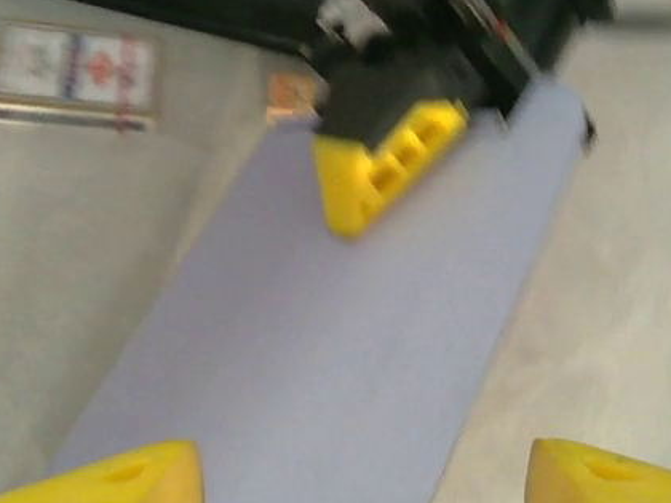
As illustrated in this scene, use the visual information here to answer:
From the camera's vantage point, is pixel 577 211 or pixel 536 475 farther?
pixel 577 211

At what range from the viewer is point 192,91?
1.254 feet

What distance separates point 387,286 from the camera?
0.215 metres

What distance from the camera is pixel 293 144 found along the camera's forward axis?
298 mm

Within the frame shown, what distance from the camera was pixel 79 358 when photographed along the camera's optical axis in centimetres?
30.0

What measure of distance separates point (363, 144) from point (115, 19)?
25.4 cm

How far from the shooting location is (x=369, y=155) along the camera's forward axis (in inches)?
8.47

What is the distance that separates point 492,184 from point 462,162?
0.016 m

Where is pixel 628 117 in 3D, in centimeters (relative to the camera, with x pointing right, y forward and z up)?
(22.7, 47.3, 10.4)

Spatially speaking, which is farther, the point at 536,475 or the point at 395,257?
the point at 395,257

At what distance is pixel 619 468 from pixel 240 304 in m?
0.182

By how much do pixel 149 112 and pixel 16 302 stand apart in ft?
0.395

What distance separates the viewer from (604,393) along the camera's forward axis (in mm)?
362

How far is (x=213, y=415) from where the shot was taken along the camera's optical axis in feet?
0.720

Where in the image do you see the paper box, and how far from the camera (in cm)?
(321, 348), 21.4 cm

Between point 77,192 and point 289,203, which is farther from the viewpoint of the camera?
point 77,192

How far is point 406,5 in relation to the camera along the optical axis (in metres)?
0.225

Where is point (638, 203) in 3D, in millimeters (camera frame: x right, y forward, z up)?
(215, 435, 34)
